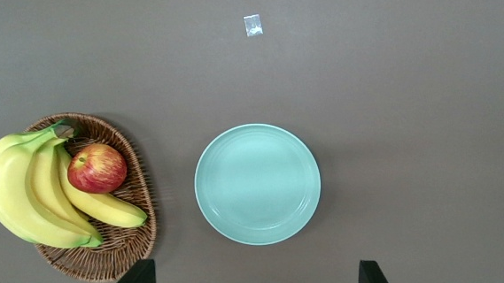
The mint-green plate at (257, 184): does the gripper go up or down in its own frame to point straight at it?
down
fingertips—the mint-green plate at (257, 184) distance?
approximately 40 cm
